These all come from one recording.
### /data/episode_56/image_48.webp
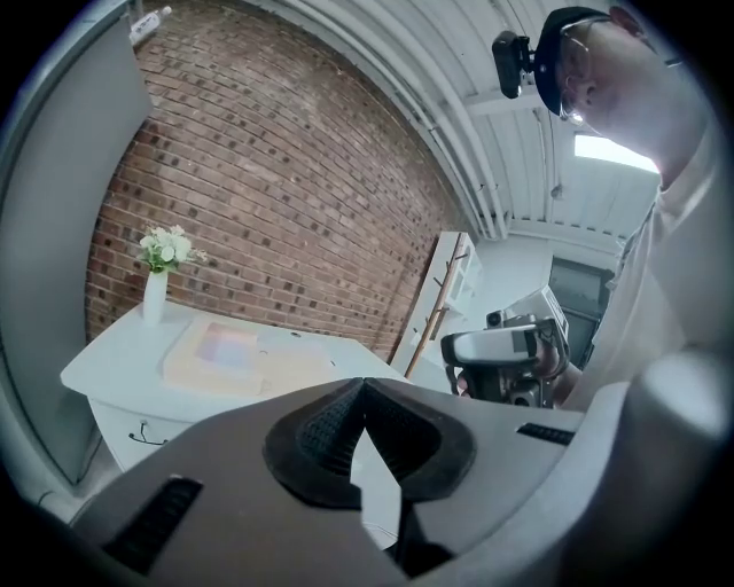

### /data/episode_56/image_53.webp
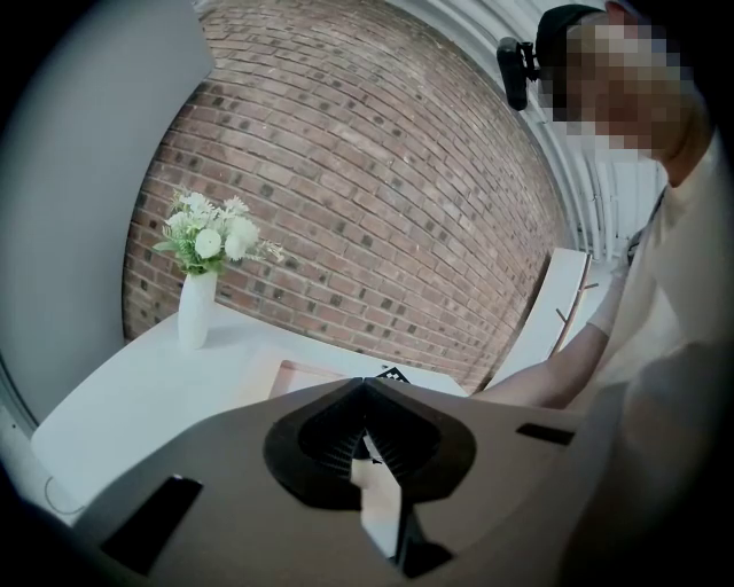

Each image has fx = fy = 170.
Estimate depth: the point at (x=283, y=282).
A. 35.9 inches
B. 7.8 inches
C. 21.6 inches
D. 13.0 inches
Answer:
C. 21.6 inches
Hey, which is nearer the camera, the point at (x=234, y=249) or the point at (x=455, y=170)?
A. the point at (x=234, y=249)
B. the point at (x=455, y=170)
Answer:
A. the point at (x=234, y=249)
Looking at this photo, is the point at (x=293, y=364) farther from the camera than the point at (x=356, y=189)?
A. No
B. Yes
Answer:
A. No
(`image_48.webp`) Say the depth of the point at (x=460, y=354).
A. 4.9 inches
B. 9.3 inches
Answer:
A. 4.9 inches
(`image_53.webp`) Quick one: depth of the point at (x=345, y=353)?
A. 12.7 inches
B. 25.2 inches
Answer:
B. 25.2 inches
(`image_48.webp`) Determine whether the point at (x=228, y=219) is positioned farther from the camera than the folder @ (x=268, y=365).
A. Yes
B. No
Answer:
A. Yes
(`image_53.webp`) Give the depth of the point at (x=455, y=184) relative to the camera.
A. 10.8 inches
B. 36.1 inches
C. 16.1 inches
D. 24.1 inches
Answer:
D. 24.1 inches
